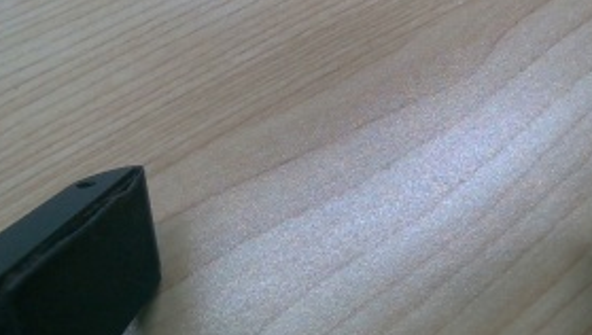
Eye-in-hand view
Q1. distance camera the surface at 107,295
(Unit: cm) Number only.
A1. 7.4

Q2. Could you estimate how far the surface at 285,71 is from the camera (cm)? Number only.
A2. 11.9

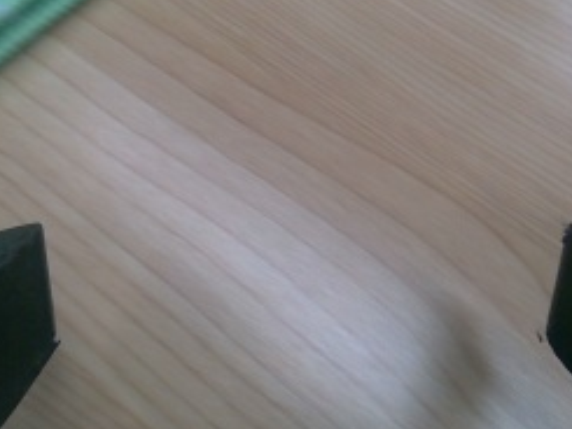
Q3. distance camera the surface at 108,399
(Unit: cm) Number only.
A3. 10.5

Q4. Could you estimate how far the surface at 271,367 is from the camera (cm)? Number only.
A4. 11.0

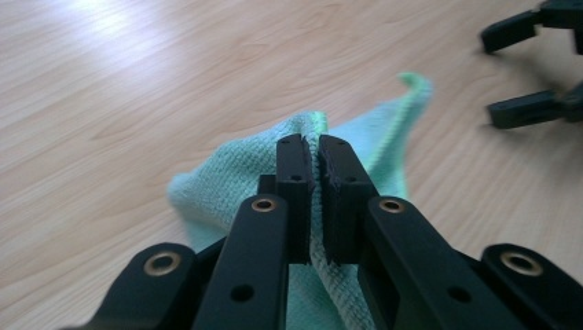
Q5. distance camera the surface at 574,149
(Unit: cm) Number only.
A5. 23.3

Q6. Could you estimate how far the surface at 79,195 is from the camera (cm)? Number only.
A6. 18.3

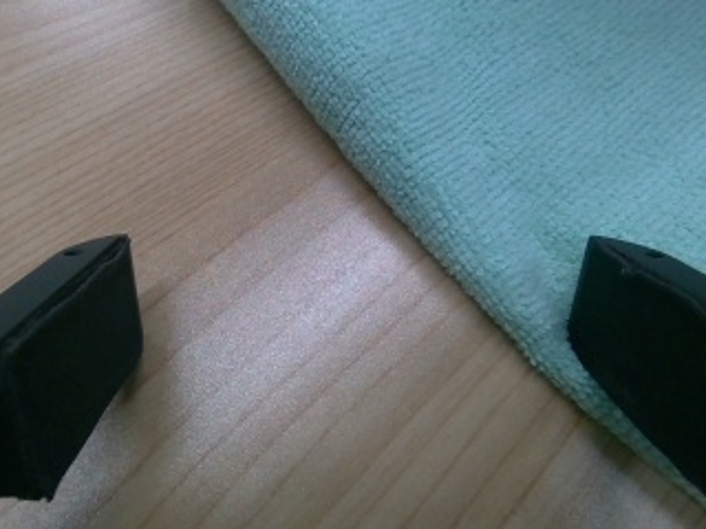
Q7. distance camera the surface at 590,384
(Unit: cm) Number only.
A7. 9.2

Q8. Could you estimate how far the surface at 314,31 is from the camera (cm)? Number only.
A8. 10.5

